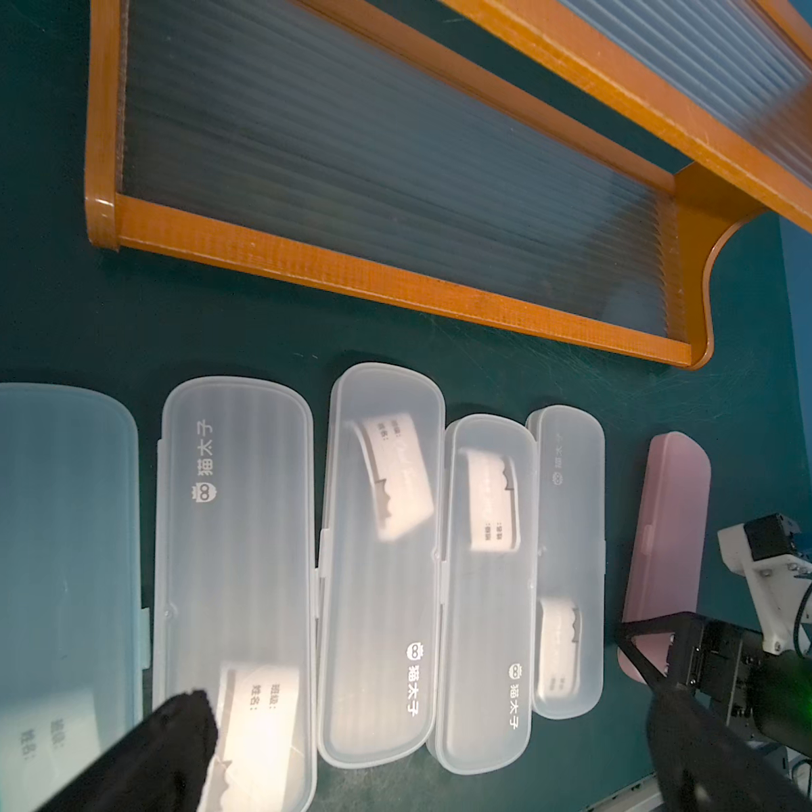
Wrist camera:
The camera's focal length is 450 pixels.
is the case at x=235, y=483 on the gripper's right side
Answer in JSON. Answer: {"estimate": false}
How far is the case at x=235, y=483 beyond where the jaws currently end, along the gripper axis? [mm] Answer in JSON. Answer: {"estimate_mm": 130}
